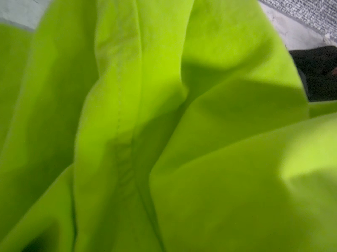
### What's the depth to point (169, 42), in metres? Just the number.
0.078

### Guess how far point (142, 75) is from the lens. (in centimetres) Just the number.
7.5

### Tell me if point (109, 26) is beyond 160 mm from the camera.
no

